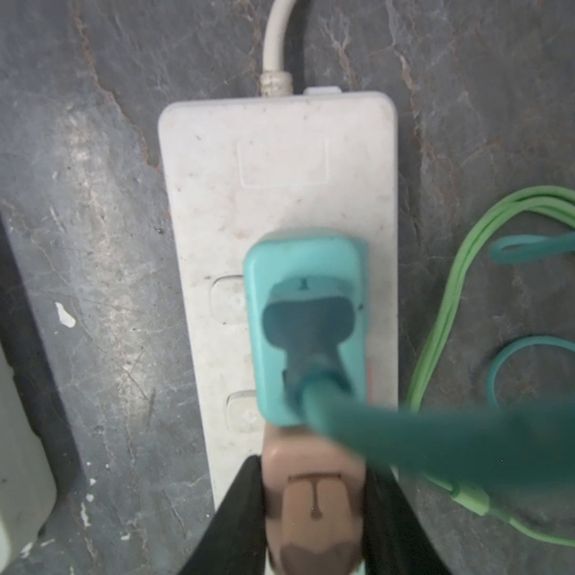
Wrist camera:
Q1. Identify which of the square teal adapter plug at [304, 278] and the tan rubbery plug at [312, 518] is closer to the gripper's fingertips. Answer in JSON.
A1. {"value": "tan rubbery plug"}

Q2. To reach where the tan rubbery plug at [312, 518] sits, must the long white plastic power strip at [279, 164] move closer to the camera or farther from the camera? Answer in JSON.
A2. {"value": "closer"}

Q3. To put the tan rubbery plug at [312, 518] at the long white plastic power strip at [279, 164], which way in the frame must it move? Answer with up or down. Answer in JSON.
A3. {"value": "up"}

